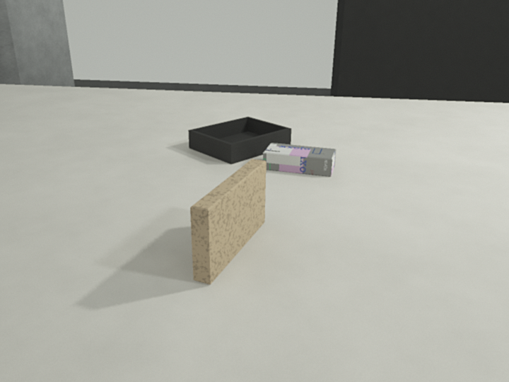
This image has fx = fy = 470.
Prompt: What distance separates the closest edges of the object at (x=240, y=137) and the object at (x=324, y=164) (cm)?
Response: 1.4

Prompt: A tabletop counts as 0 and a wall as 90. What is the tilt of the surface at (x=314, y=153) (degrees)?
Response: 0

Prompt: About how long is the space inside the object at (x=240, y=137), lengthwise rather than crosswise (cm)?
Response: 7.7

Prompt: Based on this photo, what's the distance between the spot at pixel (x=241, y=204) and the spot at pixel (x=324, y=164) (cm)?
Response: 14.8

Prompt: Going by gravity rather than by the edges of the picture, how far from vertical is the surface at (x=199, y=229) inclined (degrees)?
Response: 0

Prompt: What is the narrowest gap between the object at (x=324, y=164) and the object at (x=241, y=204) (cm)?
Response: 10.1

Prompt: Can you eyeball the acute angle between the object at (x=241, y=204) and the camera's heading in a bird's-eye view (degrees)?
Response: 22

